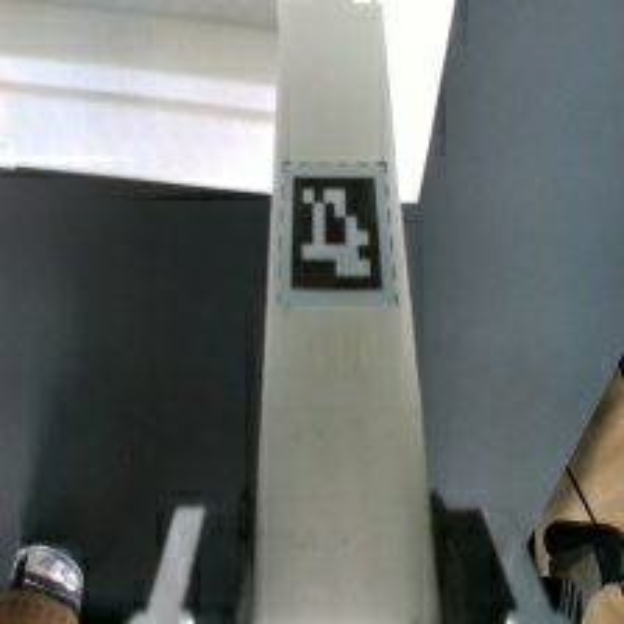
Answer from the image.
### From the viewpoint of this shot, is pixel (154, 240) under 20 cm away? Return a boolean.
False

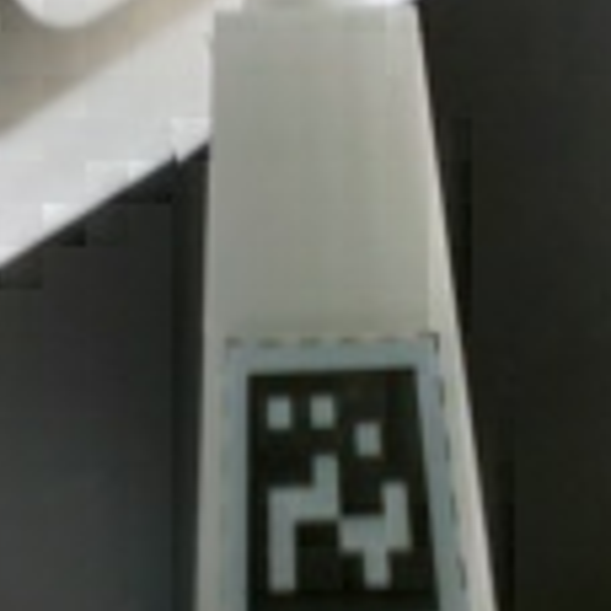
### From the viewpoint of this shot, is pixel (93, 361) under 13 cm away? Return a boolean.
False

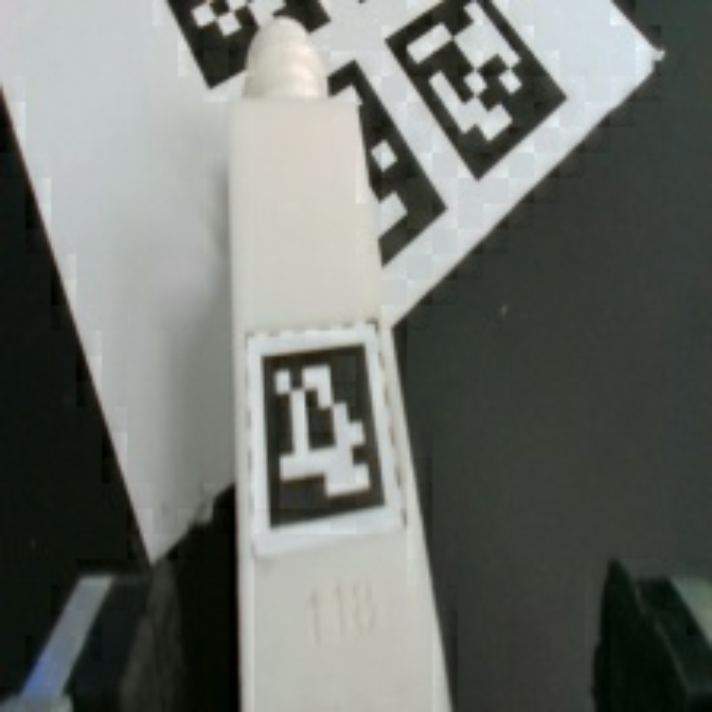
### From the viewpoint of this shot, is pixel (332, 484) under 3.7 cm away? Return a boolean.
False

